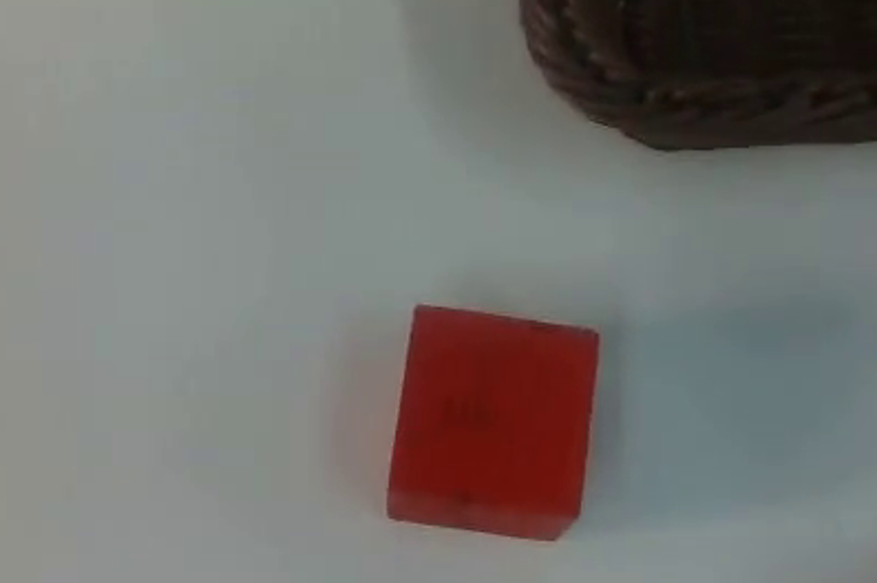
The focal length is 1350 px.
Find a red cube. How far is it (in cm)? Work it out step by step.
Pixel: (493, 420)
Endpoints: (479, 530), (509, 315)
Span in pixels = sqrt((509 - 479)^2 + (530 - 315)^2) = 217 px
Real span ≈ 5.8 cm
Depth = focal length * real span / span in pixels = 1350 * 5.8 / 217 = 36.1 cm
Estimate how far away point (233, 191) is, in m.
0.40
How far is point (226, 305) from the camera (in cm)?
39.3
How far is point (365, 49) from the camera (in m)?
0.41
